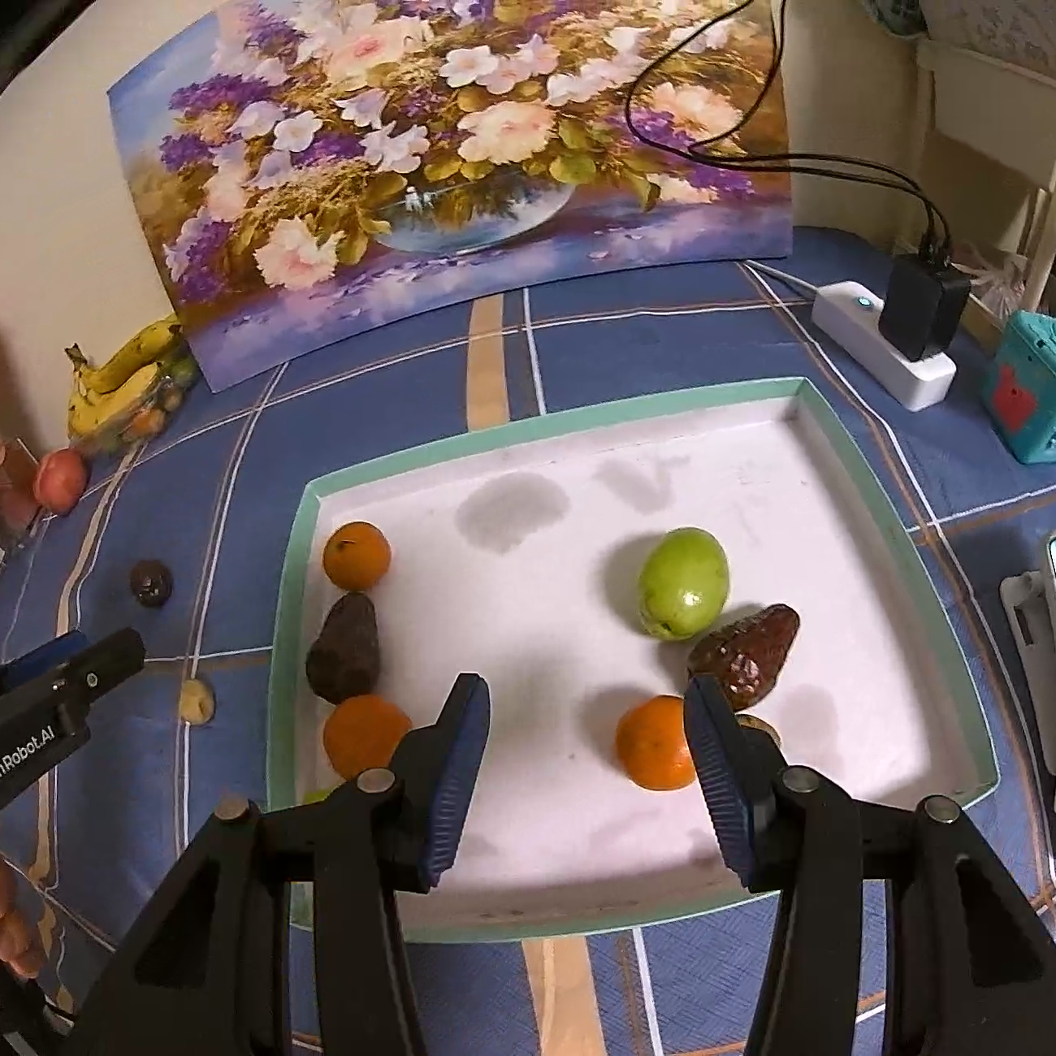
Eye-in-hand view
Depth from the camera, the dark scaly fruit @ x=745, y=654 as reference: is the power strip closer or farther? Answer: Farther
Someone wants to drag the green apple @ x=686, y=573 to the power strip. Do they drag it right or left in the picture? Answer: Right
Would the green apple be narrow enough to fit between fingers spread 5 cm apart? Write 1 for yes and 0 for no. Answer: 1
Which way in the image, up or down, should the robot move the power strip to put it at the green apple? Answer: Down
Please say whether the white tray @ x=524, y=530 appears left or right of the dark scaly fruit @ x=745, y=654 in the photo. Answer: Left
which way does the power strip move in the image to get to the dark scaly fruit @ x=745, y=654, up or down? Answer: Down
